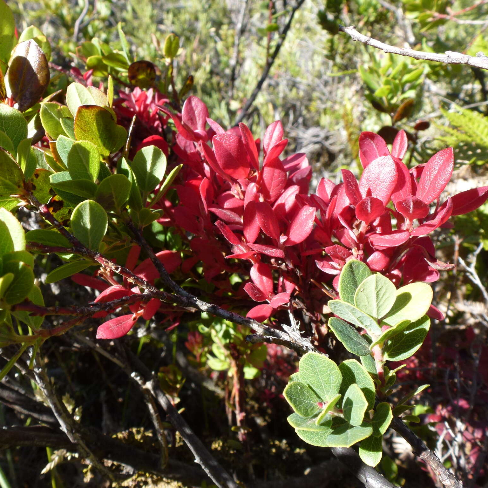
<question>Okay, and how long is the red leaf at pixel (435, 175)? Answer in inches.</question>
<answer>1.2 inches</answer>
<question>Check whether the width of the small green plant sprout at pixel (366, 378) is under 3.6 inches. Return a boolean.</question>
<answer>true</answer>
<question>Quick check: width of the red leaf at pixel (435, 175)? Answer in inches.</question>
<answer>0.6 inches</answer>
